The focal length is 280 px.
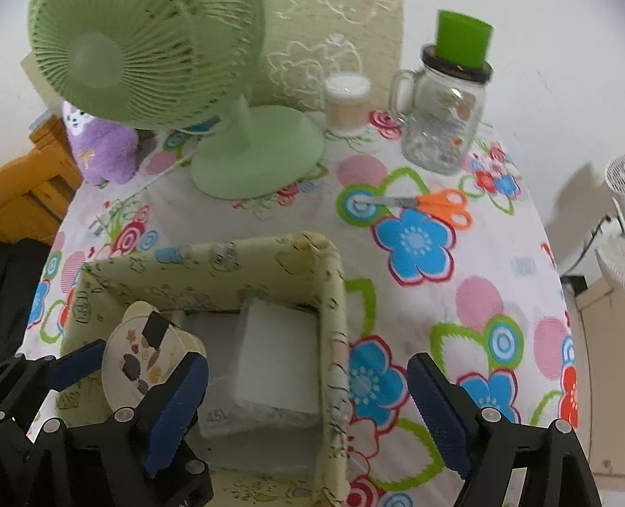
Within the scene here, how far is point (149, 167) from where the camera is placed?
14.81 inches

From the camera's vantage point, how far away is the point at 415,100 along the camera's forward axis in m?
0.255

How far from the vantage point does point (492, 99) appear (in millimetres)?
340

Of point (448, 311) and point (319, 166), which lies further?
point (319, 166)

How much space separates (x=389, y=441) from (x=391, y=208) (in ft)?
0.733

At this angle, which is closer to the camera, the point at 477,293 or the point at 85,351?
the point at 85,351

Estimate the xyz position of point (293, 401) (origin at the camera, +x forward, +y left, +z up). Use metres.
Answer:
(0.148, 0.011, -0.086)

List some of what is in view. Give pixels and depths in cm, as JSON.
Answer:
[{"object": "translucent plastic box", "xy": [279, 356], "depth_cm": 16.8}, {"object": "bin", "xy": [216, 259], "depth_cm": 16.4}, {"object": "round box", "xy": [139, 360], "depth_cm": 14.3}]

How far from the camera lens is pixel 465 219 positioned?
0.275 m

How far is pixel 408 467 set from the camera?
0.167m

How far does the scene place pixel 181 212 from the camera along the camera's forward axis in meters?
0.317

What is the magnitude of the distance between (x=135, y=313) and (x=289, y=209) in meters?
0.189

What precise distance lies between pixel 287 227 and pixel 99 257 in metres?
0.259

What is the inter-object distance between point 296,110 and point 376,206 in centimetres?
18.7

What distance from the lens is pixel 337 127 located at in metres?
0.347

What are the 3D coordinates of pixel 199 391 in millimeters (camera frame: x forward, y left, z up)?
(99, 46, -56)

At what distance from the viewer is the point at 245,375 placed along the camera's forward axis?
0.149m
